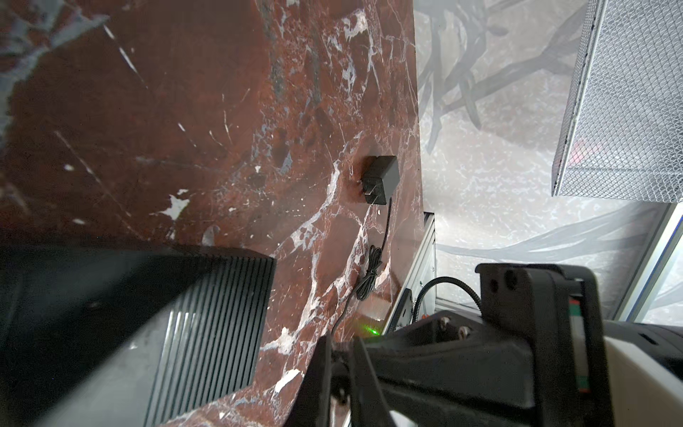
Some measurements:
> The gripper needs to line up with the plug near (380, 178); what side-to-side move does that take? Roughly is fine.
Right by 2 in.
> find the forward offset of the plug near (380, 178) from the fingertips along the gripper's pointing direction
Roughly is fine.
7 in.
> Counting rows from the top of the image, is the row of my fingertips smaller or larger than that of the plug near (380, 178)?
Larger.
